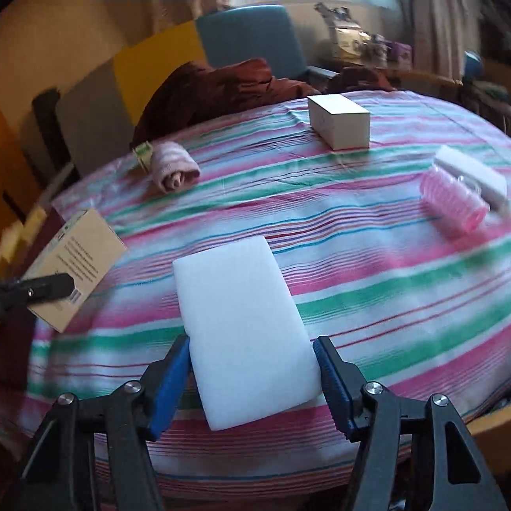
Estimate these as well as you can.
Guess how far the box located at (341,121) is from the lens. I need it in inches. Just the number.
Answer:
8.6
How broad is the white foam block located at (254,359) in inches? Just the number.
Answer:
2.2
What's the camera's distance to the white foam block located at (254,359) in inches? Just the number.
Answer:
4.1
